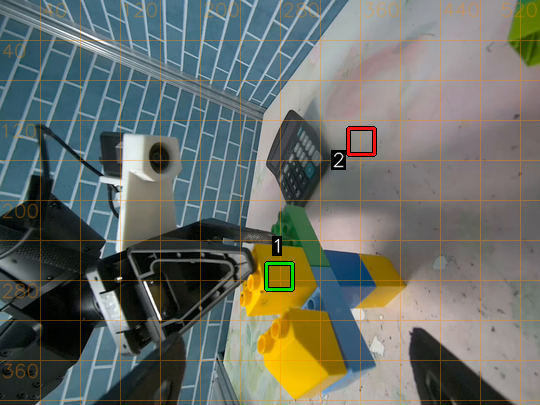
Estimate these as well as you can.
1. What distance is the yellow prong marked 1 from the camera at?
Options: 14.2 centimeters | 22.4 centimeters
14.2 centimeters
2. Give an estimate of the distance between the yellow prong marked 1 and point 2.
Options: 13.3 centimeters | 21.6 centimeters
21.6 centimeters
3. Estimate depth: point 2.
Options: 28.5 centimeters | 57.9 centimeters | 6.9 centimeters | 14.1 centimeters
28.5 centimeters
